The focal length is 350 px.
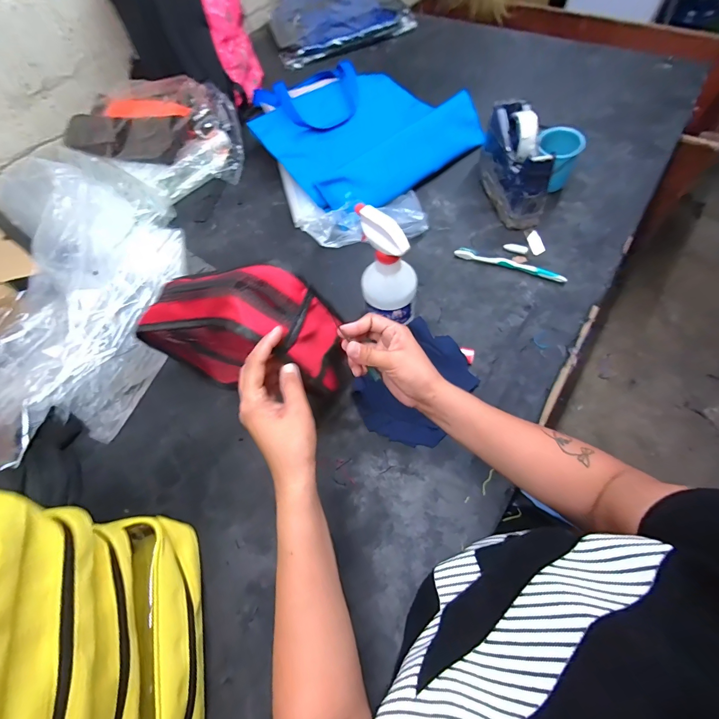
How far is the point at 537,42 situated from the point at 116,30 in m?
1.029

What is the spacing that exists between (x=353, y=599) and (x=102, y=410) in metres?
0.506

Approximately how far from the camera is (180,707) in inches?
12.72

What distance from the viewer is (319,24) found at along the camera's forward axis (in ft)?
3.291

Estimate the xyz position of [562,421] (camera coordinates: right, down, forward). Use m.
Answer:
(0.743, 0.229, 1.270)

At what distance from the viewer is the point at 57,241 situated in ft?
2.031

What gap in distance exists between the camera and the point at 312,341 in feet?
1.275

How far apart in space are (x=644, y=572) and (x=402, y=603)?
27.3 cm

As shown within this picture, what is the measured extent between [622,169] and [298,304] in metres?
0.728

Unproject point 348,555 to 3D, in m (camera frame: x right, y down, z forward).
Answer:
(-0.013, 0.235, 0.417)

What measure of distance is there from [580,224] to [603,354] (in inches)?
37.82

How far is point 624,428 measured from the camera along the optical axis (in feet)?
4.013

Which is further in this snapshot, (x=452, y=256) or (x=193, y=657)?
(x=452, y=256)

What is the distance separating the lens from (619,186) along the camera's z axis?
65.3 centimetres

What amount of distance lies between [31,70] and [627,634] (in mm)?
1322

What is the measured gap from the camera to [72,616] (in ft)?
0.881

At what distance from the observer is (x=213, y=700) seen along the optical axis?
0.368m

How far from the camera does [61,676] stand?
245 mm

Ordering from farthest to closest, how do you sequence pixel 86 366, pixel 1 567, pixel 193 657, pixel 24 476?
pixel 86 366 > pixel 24 476 > pixel 193 657 > pixel 1 567

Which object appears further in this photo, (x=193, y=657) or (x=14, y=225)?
(x=14, y=225)

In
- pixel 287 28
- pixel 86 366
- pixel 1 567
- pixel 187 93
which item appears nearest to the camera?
pixel 1 567

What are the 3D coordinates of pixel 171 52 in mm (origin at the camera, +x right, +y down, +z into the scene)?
(-403, -656, 742)

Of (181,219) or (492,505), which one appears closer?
(492,505)
